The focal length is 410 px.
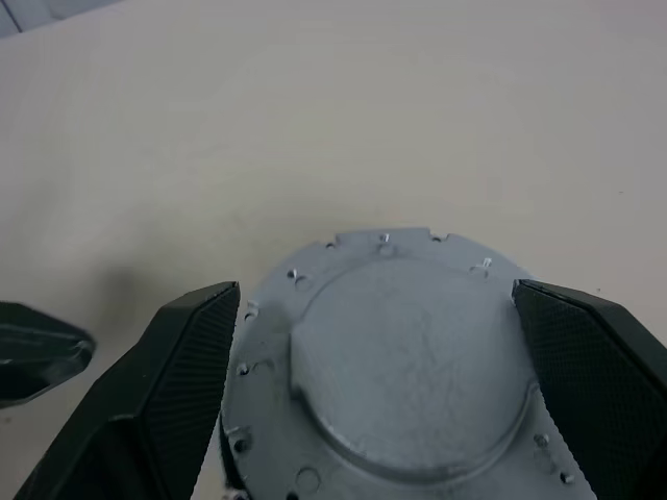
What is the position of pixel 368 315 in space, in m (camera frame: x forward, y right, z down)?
(0.095, 0.009, 0.015)

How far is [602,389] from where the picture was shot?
0.068 meters

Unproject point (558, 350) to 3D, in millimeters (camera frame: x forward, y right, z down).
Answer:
(81, 45, 20)

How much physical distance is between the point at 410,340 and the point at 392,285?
0.048 feet

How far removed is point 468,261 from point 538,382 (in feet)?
0.111

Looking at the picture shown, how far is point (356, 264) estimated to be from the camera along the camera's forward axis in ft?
0.346

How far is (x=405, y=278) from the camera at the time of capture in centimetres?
10.1

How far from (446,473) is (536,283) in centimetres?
4.6

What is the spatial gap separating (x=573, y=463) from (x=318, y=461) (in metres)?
0.049

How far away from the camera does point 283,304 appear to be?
99 millimetres

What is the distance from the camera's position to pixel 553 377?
8.2cm

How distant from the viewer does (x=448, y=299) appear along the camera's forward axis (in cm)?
9.7

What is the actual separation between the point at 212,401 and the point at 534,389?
6.6 centimetres

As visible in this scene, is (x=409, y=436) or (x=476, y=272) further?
(x=476, y=272)

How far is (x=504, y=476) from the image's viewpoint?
7.6 centimetres

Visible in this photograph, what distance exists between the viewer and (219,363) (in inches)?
3.25

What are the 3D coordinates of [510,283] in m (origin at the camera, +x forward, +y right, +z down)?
(0.103, 0.045, 0.008)

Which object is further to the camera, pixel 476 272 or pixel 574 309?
pixel 476 272

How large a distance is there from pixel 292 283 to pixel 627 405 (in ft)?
0.229

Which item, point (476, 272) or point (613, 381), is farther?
point (476, 272)

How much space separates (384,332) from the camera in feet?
0.301
